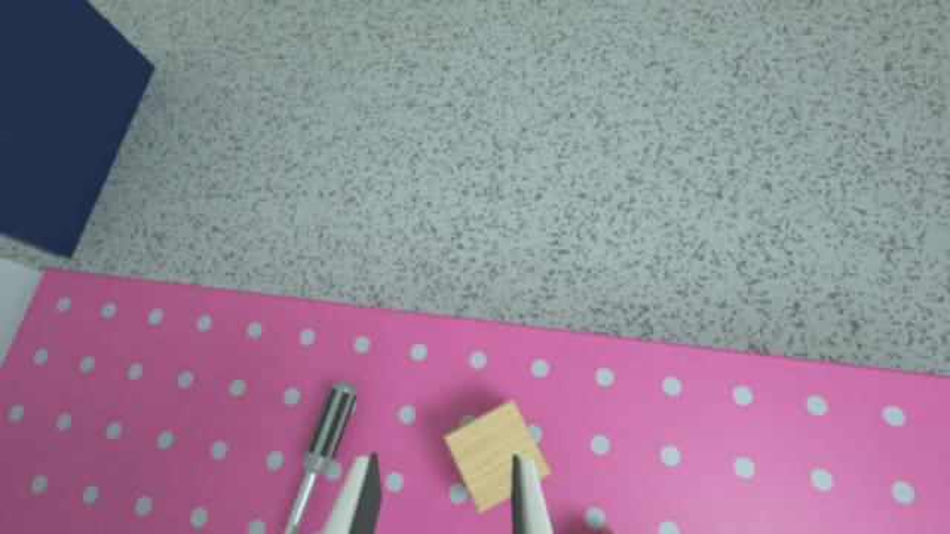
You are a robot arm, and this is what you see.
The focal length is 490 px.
Operator: If the gripper moves 0.2 meters in the direction it points, is it still short of the screwdriver, or not? (yes/no)
Robot: no
Operator: gripper has to go right for the point at (189, 506)? (yes/no)
Robot: no
Operator: Would you say the block at (492, 453) is left or right of the gripper?
Robot: right
Operator: Looking at the wrist feed, should the fingers be moved up or down to point at the point at (189, 506)?
Robot: down
Operator: How far off is the point at (12, 405) from the hand's fingertips, in metres?
Robot: 0.352 meters
Operator: Determine the left-right offset of the screwdriver from the fingertips. I need it in metres.
Robot: left: 0.079 meters
Operator: How far do the arm's fingertips sit from the point at (319, 358), in metres?
Robot: 0.199 meters
Operator: How far should I advance the hand so its fingertips are level with the block at (492, 453), in metres?
Robot: 0.087 meters
